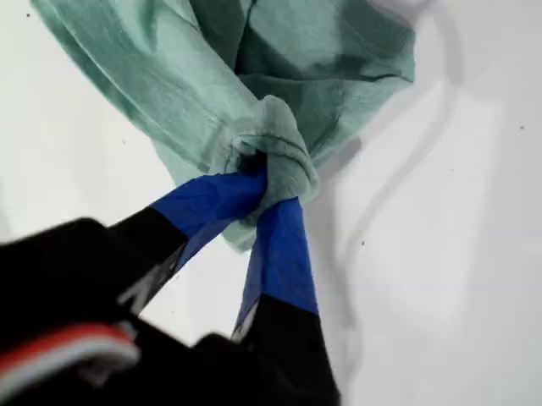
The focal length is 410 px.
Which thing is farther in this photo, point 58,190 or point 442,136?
point 58,190

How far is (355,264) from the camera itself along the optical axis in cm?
26.0

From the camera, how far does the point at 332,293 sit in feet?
0.889

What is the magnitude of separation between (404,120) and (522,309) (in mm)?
130

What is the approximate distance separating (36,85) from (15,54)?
0.082 feet

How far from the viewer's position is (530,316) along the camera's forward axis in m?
0.242

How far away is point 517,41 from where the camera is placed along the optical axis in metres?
0.199

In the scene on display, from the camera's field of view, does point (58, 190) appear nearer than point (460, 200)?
No

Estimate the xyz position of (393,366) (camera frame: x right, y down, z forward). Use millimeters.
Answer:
(82, 108, 276)

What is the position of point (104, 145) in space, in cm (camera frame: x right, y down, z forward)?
(-11.5, -4.0, 29.3)

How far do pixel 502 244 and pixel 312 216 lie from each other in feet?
0.348

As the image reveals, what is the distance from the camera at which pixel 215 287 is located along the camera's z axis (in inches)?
11.76

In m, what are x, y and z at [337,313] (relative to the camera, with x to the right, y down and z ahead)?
(0.045, 0.073, 0.275)

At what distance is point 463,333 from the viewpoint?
256 millimetres

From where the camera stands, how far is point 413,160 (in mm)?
230

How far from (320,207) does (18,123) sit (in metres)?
0.234

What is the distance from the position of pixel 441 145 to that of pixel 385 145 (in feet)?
0.094

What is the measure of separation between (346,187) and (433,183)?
0.155 feet

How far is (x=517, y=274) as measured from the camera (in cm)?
23.6

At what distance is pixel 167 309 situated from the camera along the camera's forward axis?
31.9 centimetres
